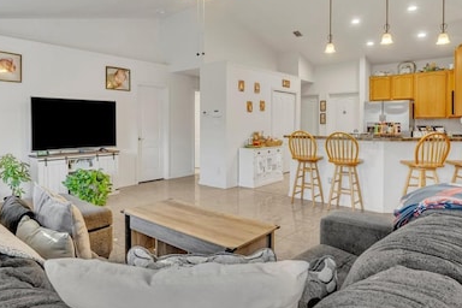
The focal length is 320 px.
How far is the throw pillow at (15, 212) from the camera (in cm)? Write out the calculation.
Endpoints: (12, 195), (14, 233)
Actual size ~ 22.7 cm
Size in the image = sqrt((14 - 12)**2 + (233 - 195)**2) = 38 px
Depth = focal length * actual size / size in the image = 320 * 22.7 / 38 = 191.2 cm
